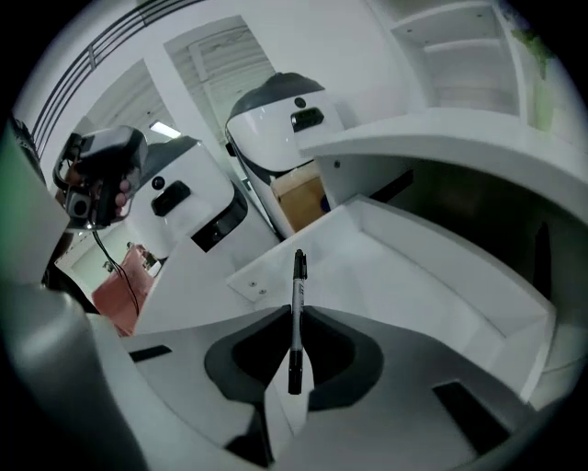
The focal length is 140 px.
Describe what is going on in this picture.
A gripper with a marker at its tips is in front of an open, empty white drawer. White machines with dark grey tops stand behind it, and a hand holding a dark device is visible on the left. The room has pale walls and white shelving on the right.

In this image, is pixel <220, 229> over 1 m away from the camera?
No

Pick the nearer of pixel <287, 124> and pixel <383, 273>.
pixel <383, 273>

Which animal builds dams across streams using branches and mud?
Beavers build dams across streams using branches and mud.

checking depth order, pixel <356, 195> or the drawer at <413, 277> nearer the camera?
drawer at <413, 277>

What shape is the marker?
It is long, thin and straight, like a rod.

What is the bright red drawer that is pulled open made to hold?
The open drawer is white, not red, and nothing in the photo shows what it is meant to hold.

Quick check: how far is the drawer at <413, 277> from pixel <260, 246> (metres)? Roughly is fine. Just the number.
0.68

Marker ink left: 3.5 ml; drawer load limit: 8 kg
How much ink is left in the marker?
The marker has 3.5 ml of ink left.

